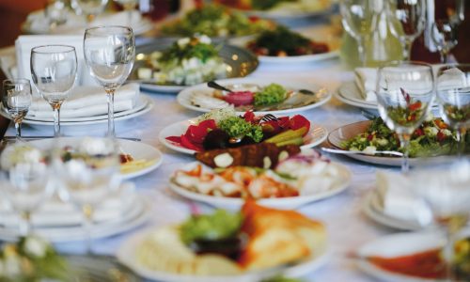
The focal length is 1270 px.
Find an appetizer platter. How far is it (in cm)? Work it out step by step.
Location: (260, 177)
Edges: (170, 179), (349, 175)
Apparent size = √((349 - 170)² + (179 - 175)²) = 179 px
Actual size ≈ 26.1 cm
Distance from the camera = focal length · actual size / apparent size = 1270 · 26.1 / 179 = 185.2 cm
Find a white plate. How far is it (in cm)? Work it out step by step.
Location: (267, 202)
Edges: (171, 189), (348, 185)
Apparent size = √((348 - 171)² + (189 - 185)²) = 177 px
Actual size ≈ 24.9 cm
Distance from the camera = focal length · actual size / apparent size = 1270 · 24.9 / 177 = 178.7 cm
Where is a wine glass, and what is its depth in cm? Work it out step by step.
Location: (87, 175)
Edges: (87, 137), (87, 251)
Apparent size = 251 - 137 = 114 px
Actual size ≈ 14.4 cm
Distance from the camera = focal length · actual size / apparent size = 1270 · 14.4 / 114 = 160.4 cm
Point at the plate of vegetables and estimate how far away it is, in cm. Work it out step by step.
Location: (240, 132)
Edges: (159, 135), (326, 130)
Apparent size = √((326 - 159)² + (135 - 130)²) = 167 px
Actual size ≈ 27.7 cm
Distance from the camera = focal length · actual size / apparent size = 1270 · 27.7 / 167 = 210.7 cm
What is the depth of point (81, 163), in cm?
160.9
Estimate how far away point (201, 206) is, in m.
1.850
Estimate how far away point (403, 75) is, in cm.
189.4
